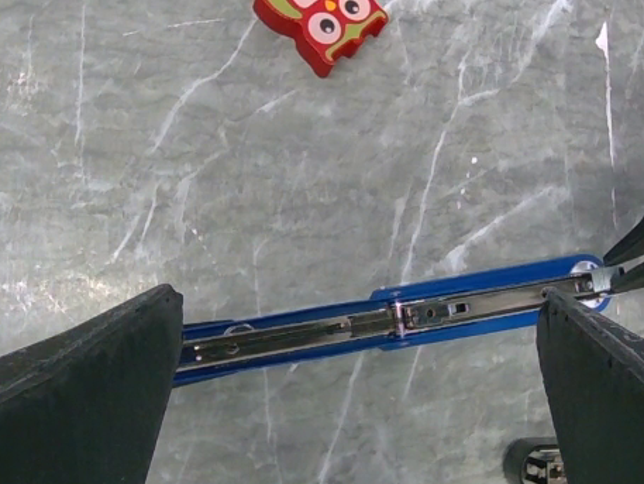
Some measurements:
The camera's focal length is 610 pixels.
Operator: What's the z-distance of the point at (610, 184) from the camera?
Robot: The camera is 37.5 centimeters from the point at (610, 184).
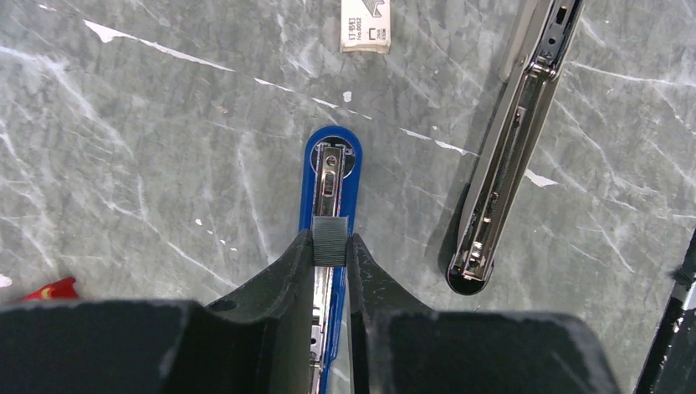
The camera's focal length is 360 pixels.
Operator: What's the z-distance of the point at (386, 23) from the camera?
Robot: The camera is 21.8 centimeters from the point at (386, 23).
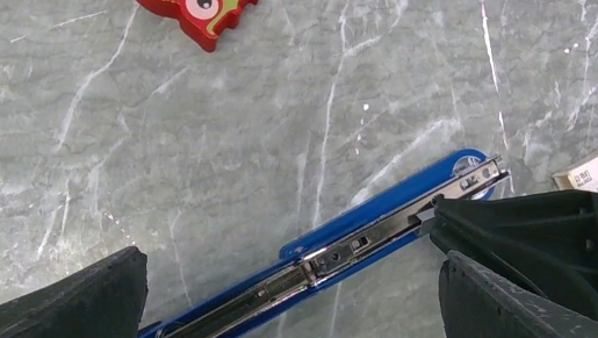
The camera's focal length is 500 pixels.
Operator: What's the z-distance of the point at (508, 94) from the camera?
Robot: The camera is 35.1 centimeters from the point at (508, 94).
